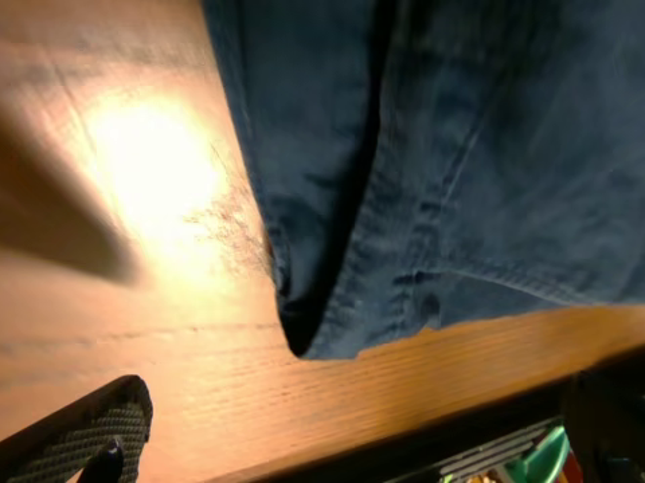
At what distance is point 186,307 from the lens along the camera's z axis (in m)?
0.122

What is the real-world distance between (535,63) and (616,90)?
34 millimetres

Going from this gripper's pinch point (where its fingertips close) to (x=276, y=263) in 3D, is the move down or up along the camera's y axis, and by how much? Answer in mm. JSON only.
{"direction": "up", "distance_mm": 28}

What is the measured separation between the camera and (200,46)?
0.080m

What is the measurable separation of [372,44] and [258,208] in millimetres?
45

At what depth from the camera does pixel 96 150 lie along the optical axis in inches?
3.39

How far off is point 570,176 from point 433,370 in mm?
114

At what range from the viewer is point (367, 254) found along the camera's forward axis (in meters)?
0.125

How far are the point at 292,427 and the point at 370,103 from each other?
0.150m

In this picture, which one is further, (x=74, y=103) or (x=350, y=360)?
(x=350, y=360)

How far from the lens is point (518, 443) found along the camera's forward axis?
0.914ft

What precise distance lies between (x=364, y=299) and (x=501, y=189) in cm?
5.4

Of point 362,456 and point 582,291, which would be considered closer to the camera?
point 582,291

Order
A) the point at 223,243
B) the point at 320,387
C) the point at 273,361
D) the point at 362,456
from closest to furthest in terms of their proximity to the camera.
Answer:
1. the point at 223,243
2. the point at 273,361
3. the point at 320,387
4. the point at 362,456

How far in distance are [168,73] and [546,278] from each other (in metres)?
0.156

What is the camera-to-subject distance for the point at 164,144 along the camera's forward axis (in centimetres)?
9.0

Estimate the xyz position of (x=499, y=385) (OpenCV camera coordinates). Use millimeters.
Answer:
(107, 88, 257)

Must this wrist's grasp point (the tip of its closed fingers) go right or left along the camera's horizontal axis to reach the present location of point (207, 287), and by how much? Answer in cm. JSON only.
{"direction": "left", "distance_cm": 3.7}

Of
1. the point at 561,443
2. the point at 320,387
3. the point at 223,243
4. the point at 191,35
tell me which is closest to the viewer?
the point at 191,35

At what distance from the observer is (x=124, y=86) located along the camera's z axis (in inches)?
3.15

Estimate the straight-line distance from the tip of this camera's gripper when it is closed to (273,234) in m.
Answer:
0.044

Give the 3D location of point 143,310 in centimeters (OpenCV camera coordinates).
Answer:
(-4.6, 1.8, 11.7)

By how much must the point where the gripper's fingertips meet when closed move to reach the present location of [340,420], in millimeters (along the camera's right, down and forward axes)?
(2, 51, 112)

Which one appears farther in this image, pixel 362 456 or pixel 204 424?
pixel 362 456

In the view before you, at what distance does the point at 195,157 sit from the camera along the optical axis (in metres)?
0.094

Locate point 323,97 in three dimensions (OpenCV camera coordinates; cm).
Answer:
(0.0, -3.1, 9.3)

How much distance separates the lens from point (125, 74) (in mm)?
79
